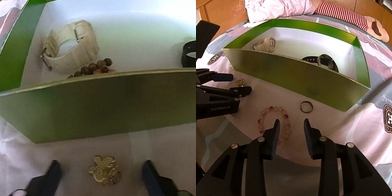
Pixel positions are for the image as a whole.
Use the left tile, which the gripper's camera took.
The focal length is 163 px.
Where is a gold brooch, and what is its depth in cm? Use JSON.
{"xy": [105, 171], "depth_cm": 11.7}
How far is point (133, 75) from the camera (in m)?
0.069
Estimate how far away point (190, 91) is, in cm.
8.4
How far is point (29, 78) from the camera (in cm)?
13.3
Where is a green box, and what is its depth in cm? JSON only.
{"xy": [127, 101], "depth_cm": 8.8}
